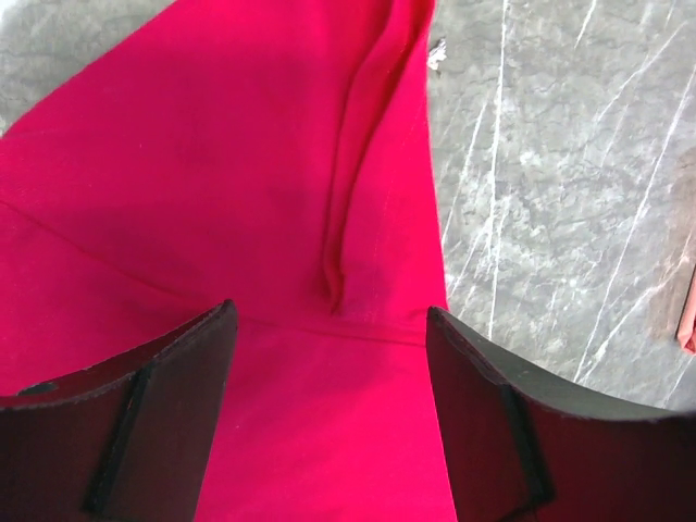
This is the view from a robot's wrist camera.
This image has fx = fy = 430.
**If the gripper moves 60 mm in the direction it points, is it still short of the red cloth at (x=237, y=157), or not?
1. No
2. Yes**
1.

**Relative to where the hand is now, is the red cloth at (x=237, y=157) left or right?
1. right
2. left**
2.

